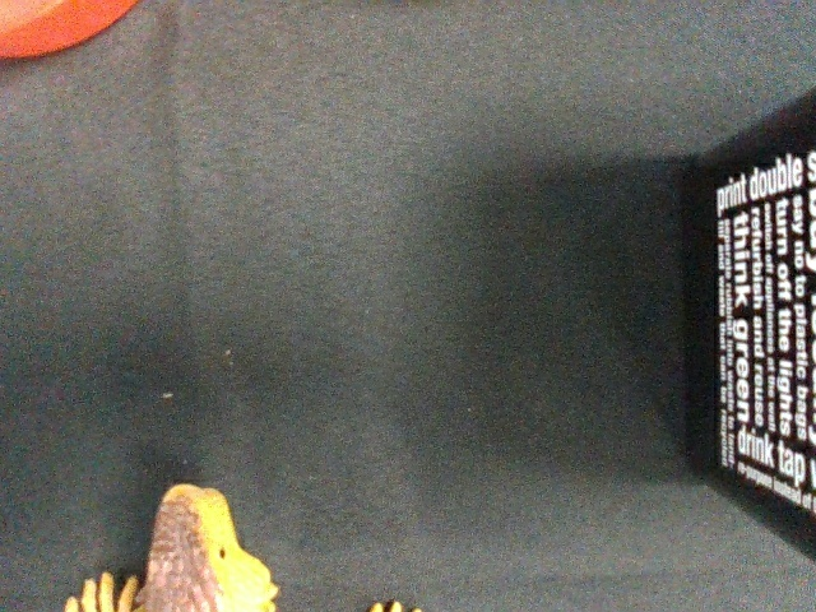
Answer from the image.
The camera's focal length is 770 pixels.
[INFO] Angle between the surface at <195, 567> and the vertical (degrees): 85
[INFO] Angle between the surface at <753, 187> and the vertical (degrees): 1
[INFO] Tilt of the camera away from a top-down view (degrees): 1
